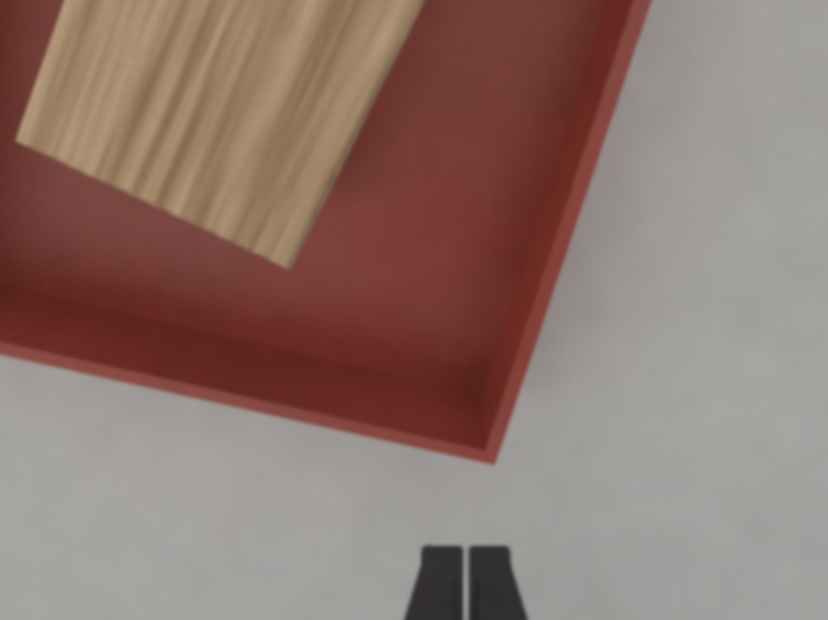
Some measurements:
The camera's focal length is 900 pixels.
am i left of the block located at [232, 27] no
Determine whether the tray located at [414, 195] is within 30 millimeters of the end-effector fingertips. no
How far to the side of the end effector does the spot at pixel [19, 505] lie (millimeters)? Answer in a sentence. The left-right offset of the spot at pixel [19, 505] with respect to the end effector is 105 millimeters left.
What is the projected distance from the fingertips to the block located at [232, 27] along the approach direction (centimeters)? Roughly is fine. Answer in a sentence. The block located at [232, 27] lies ahead of the gripper tips, along the gripper axis, by 1 centimeter.
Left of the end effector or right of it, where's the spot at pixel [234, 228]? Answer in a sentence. To center on the spot at pixel [234, 228], the arm must translate left.
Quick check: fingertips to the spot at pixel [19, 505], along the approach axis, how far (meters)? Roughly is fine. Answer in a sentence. Depth-wise, along the approach, the spot at pixel [19, 505] lies in front of the fingers by 0.05 meters.
